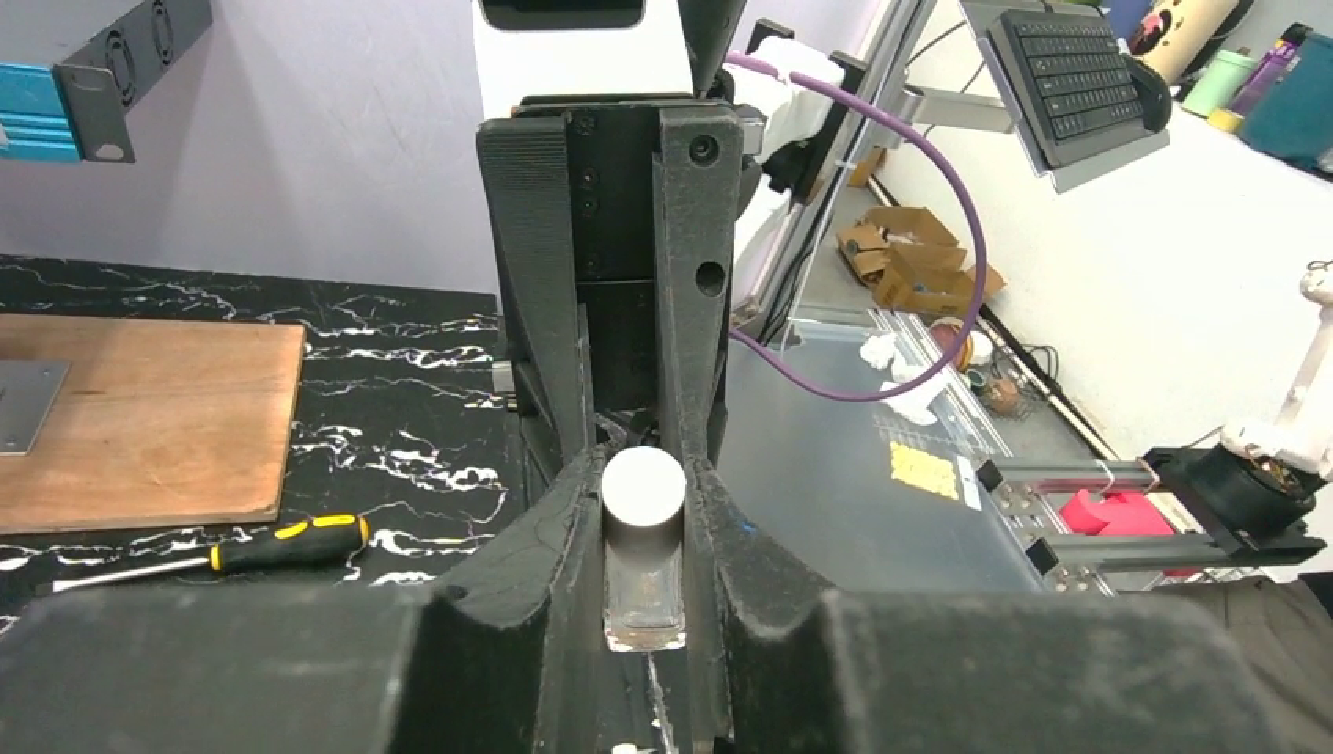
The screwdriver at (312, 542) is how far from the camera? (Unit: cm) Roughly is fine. The screwdriver at (312, 542) appears at a camera distance of 49 cm.
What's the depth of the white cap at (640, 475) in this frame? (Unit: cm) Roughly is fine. The picture puts the white cap at (640, 475) at a depth of 12 cm.
